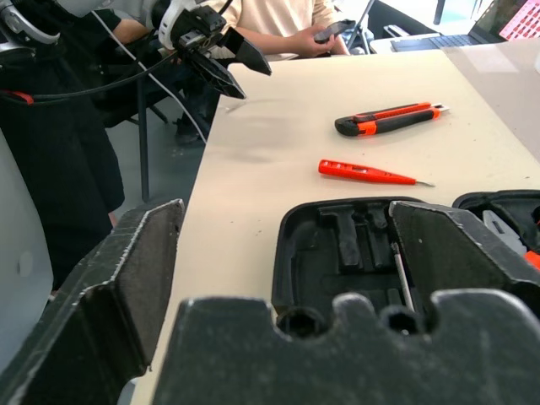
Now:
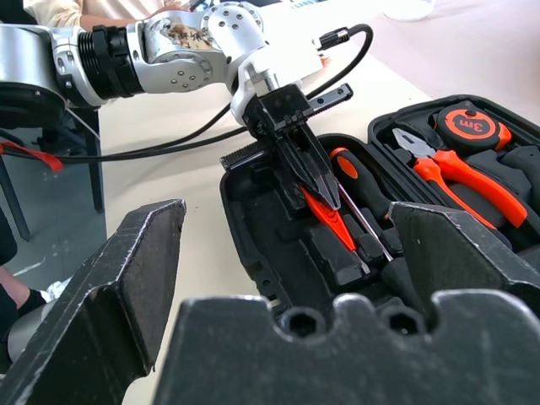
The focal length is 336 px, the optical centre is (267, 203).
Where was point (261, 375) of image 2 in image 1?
on the gripper
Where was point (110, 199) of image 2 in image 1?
[194, 201]
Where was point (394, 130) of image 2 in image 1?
[485, 212]
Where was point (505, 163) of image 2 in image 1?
out of view
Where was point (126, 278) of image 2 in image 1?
on the gripper
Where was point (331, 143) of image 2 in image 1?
hidden
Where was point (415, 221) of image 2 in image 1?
on the gripper
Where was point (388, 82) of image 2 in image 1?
[507, 152]
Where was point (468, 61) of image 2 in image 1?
out of view
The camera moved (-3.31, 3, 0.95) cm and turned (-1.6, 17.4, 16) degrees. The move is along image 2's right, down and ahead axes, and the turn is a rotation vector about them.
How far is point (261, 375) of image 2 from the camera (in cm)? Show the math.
Same point in image 1: it moves with the camera, so can't triangulate
Estimated depth ~ 4.0 cm
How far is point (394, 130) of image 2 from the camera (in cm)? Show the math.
Same point in image 1: (485, 212)
Lens distortion: small
Without the rotation = (485, 212) rotated by (1.6, -17.4, -16) degrees = (356, 162)
Disparity in x = 356 - 394 = -38 px
Pixels from centre = 356 - 267 = 89 px
Depth = (focal length * move right - pixels from centre * move ahead) / disparity = (336 * (-3.31) - 89 * 0.95) / (-38) = (-1112.16 - 84.55) / (-38) = -1196.71 / (-38) = 31.5 cm
